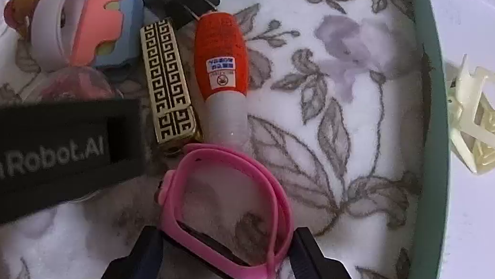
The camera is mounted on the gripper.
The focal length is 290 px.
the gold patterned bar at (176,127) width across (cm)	1.9
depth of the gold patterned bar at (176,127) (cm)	13.1
